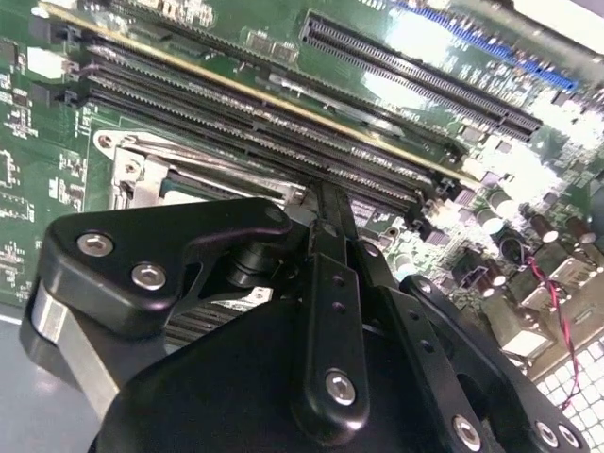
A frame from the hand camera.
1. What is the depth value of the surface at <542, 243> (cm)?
17.3 cm.
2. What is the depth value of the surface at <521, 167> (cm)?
15.3 cm.
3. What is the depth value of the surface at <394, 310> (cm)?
9.2 cm.
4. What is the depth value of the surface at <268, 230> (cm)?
10.3 cm.
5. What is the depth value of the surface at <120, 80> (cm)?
13.3 cm.
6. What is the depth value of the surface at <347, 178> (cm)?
15.6 cm.
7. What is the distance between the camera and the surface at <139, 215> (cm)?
8.4 cm.
